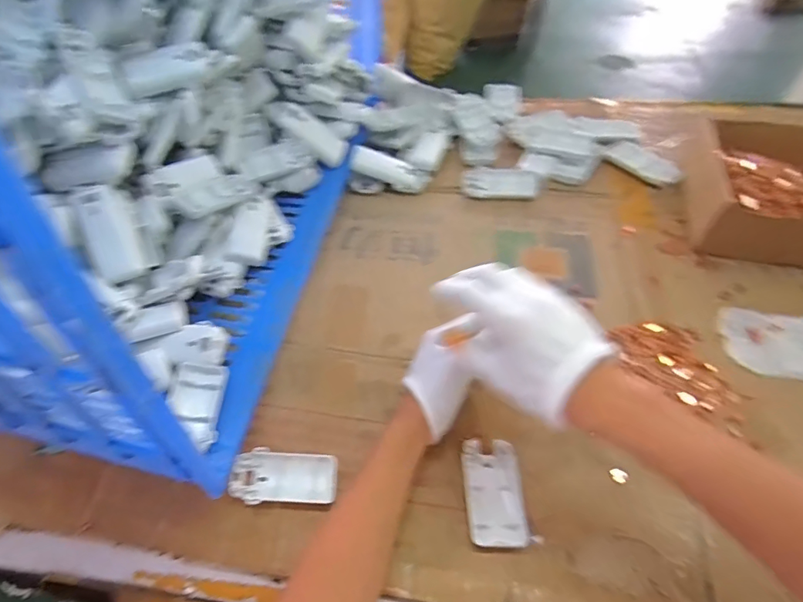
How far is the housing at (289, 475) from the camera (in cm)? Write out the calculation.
Edge pixels: (229, 477), (337, 477)
True span ~ 10.3 cm
Apparent span = 337 - 229 = 108 px
Focal length ~ 480 px
Distance = focal length * true span / apparent span = 480 * 10.3 / 108 = 45.8 cm
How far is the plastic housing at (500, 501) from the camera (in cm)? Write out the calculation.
Edge pixels: (493, 439), (507, 549)
True span ~ 10.1 cm
Apparent span = sqrt((507 - 493)**2 + (549 - 439)**2) = 111 px
Distance = focal length * true span / apparent span = 480 * 10.1 / 111 = 43.7 cm
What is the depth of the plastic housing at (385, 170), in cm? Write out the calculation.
Edge pixels: (350, 154), (425, 187)
True span ~ 11.3 cm
Apparent span = sqrt((425 - 350)**2 + (187 - 154)**2) = 82 px
Distance = focal length * true span / apparent span = 480 * 11.3 / 82 = 66.1 cm
